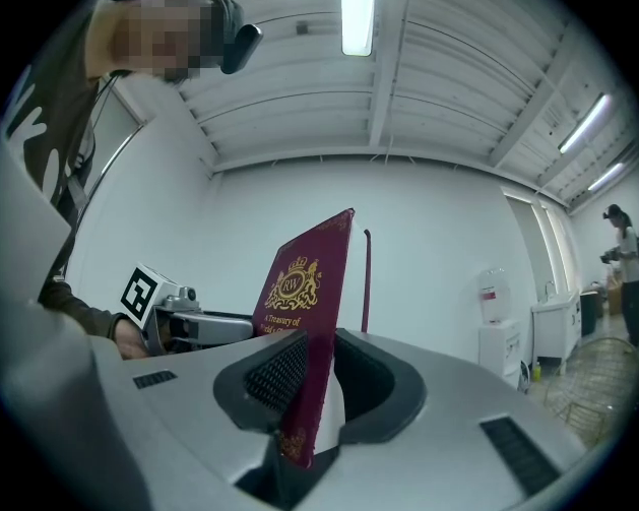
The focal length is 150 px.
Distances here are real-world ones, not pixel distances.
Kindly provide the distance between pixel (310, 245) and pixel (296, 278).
Approx. 3.5 centimeters
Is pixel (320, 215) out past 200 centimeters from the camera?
Nope
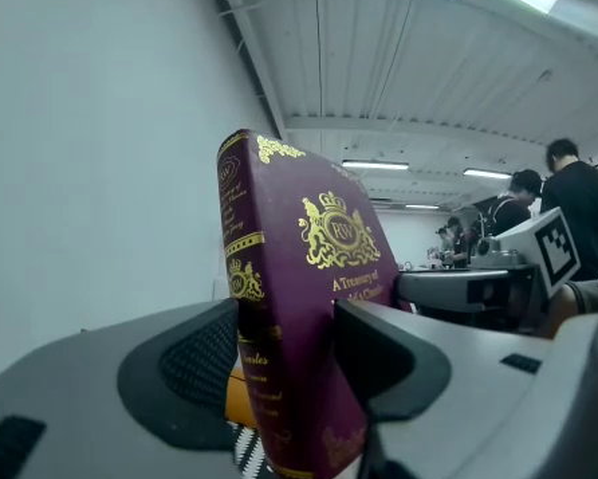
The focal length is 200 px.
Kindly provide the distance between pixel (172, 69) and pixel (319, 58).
Approx. 117.6 centimeters
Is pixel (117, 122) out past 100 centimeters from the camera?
Nope
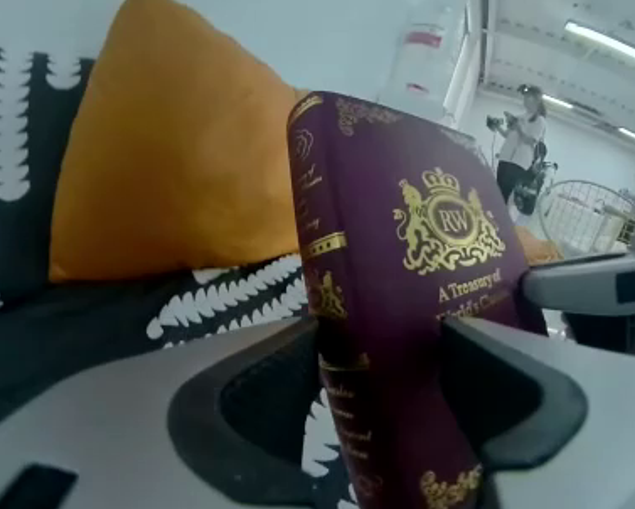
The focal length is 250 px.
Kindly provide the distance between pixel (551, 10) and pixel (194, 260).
Approx. 355.7 centimeters
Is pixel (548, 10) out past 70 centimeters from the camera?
Yep
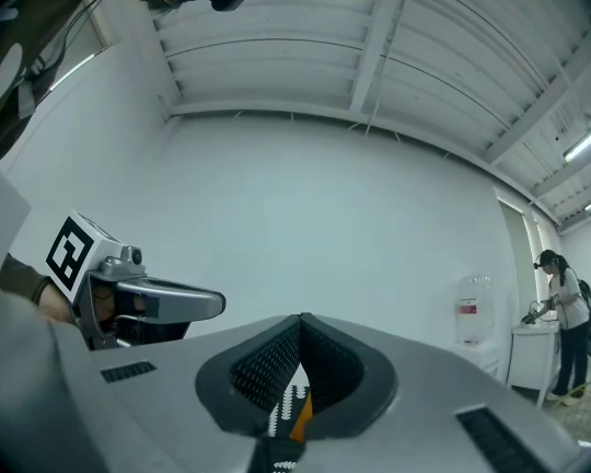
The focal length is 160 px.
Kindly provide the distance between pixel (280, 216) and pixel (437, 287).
Approx. 107.6 centimeters
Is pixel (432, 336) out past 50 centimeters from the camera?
Yep
